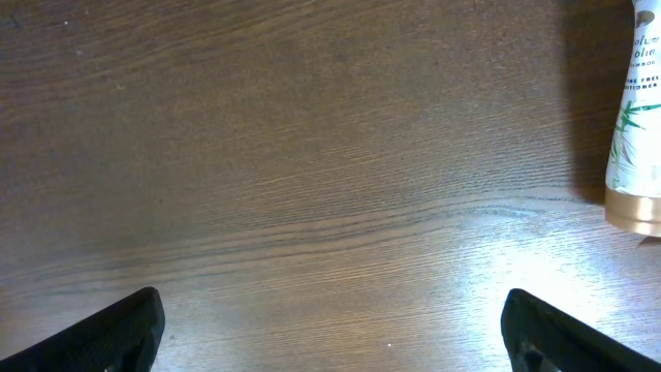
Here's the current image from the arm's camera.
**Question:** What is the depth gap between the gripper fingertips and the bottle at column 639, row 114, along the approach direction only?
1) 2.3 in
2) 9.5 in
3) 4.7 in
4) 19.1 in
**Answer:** 3

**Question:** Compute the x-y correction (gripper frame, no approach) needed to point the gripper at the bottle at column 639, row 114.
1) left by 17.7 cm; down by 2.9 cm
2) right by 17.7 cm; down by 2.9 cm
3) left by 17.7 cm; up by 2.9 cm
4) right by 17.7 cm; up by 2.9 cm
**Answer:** 4

